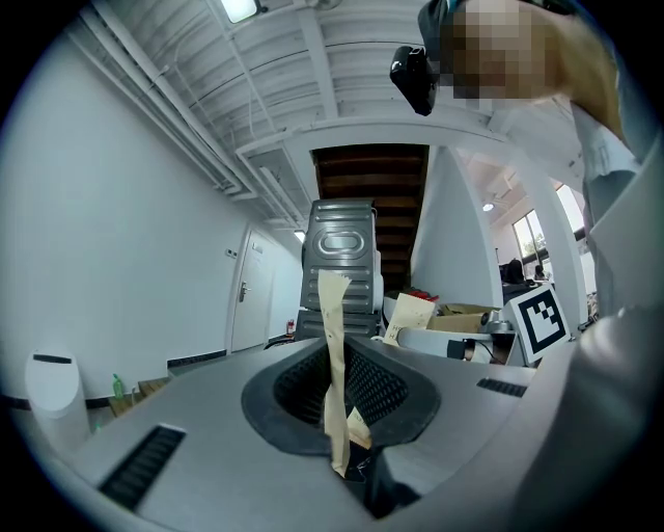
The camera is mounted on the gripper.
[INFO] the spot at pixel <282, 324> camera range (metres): 3.57
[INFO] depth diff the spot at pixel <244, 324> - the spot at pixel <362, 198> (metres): 1.16
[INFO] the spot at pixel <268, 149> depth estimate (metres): 1.38
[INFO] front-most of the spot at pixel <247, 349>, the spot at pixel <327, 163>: spot at pixel <327, 163>
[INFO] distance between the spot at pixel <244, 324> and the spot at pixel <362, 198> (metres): 2.58
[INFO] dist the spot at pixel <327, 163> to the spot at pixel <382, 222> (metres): 1.03
